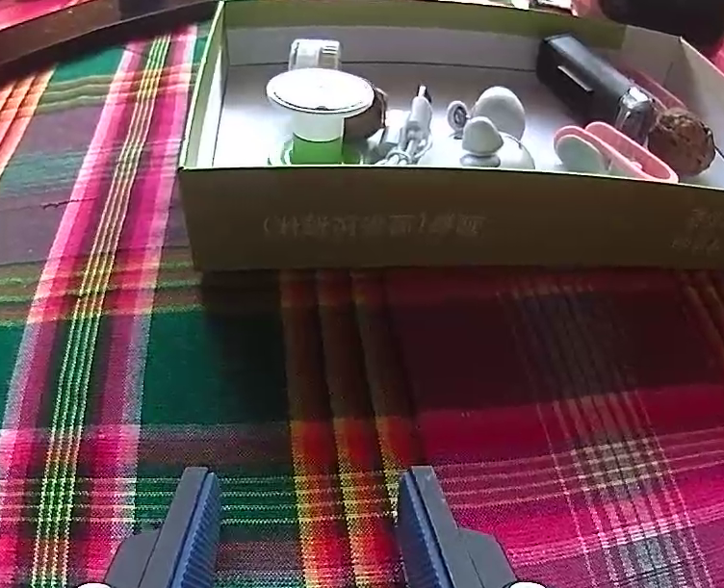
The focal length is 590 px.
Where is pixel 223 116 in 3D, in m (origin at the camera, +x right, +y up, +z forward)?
(-0.055, 0.072, 0.228)

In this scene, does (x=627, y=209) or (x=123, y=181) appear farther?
(x=123, y=181)

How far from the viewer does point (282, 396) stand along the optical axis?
0.144 m

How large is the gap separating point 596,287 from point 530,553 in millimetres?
92

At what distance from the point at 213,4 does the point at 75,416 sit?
272 mm

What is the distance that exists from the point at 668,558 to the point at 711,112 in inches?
9.05

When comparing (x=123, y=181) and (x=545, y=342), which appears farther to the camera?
(x=123, y=181)

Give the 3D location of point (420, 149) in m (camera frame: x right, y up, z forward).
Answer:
(0.022, 0.053, 0.211)

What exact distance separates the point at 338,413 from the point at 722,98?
0.809 ft

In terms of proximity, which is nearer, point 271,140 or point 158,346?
point 158,346

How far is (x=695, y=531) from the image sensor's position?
0.405 ft

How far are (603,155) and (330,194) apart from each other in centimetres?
11.5

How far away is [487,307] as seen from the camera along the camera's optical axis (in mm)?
170

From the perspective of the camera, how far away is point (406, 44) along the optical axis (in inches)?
10.52

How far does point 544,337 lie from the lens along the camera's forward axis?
164 mm

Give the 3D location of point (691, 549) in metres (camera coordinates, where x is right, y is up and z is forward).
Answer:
(0.083, -0.061, 0.120)

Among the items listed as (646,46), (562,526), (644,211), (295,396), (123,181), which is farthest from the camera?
(646,46)

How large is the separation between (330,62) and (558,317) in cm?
13.0

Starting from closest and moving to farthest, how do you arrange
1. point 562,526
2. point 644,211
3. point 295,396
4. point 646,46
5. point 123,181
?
point 562,526 < point 295,396 < point 644,211 < point 123,181 < point 646,46

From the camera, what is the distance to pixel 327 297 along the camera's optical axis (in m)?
0.167

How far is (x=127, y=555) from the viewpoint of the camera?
80 mm

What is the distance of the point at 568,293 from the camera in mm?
176

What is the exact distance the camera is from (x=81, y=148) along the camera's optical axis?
0.217 meters
